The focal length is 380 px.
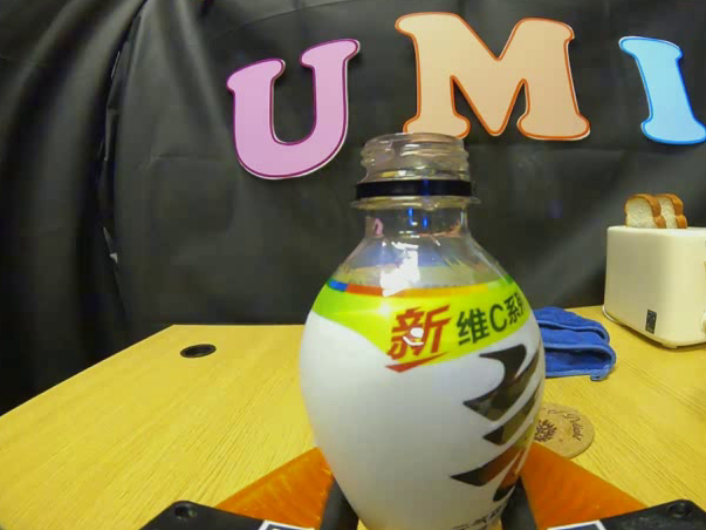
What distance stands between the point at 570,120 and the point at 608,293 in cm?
36.3

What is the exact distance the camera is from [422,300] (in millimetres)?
71

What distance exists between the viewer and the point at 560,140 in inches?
22.15

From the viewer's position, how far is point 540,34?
1.714ft

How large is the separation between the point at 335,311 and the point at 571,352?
0.36 meters

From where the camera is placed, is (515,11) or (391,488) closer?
(391,488)

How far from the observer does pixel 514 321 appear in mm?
73

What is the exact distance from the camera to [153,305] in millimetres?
716

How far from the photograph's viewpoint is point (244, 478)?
0.24 meters

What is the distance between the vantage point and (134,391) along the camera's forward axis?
39.7 cm

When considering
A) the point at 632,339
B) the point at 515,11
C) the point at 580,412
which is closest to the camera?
the point at 580,412

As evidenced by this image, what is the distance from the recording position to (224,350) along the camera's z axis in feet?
1.80

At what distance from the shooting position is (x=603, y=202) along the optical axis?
0.57 m

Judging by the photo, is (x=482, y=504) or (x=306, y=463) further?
(x=306, y=463)

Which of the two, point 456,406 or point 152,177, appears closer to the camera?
point 456,406

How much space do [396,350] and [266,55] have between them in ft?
2.53

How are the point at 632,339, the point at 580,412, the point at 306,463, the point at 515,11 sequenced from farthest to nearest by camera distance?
the point at 515,11 → the point at 632,339 → the point at 580,412 → the point at 306,463

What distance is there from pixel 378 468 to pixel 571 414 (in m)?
0.26

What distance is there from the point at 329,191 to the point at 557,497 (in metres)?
0.63

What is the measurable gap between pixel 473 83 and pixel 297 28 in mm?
377

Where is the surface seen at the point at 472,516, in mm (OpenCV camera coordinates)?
(27, 77, 76)

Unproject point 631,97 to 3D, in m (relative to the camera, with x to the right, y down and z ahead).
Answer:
(0.517, -0.386, 0.512)

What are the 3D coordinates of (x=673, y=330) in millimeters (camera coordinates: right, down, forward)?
(357, 85, 303)
